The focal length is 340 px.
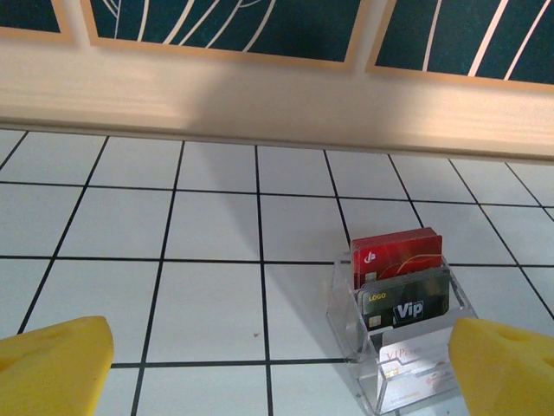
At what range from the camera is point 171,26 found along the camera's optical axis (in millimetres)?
405

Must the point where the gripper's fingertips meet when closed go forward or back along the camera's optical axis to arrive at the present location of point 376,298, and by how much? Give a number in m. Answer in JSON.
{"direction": "forward", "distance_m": 0.178}

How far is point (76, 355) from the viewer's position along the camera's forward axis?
0.08 m

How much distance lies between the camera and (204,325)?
11.71 inches

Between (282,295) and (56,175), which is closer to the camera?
(282,295)

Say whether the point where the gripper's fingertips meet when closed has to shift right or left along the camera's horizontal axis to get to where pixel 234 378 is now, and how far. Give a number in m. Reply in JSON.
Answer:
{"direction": "left", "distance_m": 0.034}

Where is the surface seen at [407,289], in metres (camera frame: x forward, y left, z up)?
(0.280, -0.108, -0.066)

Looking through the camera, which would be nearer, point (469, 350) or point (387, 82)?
point (469, 350)

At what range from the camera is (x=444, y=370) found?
272 millimetres

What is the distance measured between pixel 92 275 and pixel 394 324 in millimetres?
273

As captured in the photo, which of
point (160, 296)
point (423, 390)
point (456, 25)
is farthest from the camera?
point (456, 25)

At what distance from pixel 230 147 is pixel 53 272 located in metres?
0.26

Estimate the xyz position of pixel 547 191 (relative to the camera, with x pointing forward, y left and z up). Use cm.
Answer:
(50.3, -40.4, 2.7)

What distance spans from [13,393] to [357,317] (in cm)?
23.9

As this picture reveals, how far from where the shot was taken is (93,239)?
1.127ft

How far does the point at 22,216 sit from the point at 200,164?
7.87 inches

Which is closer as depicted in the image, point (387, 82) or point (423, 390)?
point (423, 390)

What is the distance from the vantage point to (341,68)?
0.46 m

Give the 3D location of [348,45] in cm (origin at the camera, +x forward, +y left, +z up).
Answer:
(43.6, -9.4, 21.0)

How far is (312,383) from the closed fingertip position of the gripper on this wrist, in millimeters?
213

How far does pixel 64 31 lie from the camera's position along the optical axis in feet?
1.31

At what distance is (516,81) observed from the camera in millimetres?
489

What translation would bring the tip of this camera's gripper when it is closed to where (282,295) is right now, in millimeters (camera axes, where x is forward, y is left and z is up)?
(234, -6, -48)

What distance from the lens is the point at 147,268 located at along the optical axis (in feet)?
1.08

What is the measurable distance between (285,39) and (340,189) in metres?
0.20

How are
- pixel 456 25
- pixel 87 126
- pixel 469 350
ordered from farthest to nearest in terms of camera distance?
pixel 87 126 > pixel 456 25 > pixel 469 350

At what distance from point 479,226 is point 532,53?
0.25 metres
